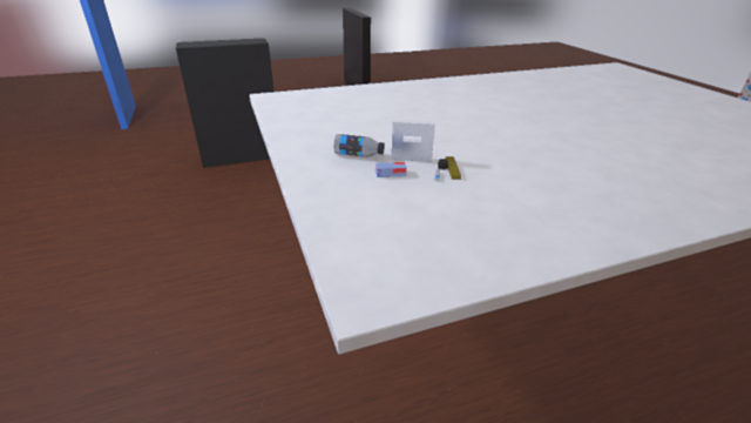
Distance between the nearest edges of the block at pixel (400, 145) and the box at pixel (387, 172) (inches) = 2.2
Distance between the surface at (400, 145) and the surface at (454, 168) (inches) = 5.7
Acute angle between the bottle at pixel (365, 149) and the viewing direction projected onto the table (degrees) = 79
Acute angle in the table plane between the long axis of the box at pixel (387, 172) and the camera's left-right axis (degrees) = 8
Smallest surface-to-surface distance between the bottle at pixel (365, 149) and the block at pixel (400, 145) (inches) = 0.8
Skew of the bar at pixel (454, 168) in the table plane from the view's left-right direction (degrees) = 89
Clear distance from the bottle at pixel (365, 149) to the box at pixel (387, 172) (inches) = 2.3
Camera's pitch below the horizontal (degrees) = 33
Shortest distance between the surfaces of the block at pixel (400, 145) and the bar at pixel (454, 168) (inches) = 1.3
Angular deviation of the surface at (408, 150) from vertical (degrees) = 0
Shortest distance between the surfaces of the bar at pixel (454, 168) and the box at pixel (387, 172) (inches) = 4.1
